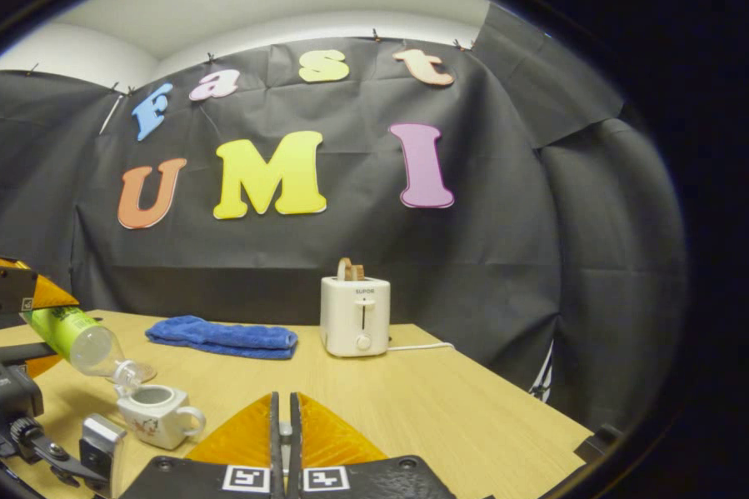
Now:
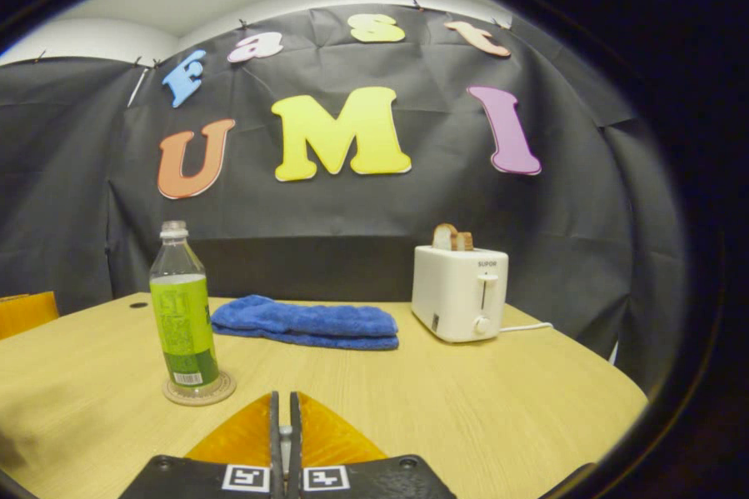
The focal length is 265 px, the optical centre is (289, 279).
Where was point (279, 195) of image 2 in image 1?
[215, 231]
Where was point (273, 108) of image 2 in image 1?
[218, 151]
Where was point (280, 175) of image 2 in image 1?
[217, 213]
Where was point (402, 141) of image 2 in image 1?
[321, 183]
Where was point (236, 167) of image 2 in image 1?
[183, 204]
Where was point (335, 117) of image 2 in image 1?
[267, 161]
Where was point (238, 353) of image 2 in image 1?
[164, 358]
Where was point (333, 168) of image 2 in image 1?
[261, 209]
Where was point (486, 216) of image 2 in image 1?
[393, 248]
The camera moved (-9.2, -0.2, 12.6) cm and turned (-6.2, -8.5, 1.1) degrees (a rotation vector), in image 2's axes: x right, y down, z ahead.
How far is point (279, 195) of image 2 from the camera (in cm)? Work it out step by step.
In image 1: (215, 231)
Lens distortion: too large to triangulate
Depth ~ 68.0 cm
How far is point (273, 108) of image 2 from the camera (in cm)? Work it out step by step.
In image 1: (218, 151)
Lens distortion: too large to triangulate
Depth ~ 65.4 cm
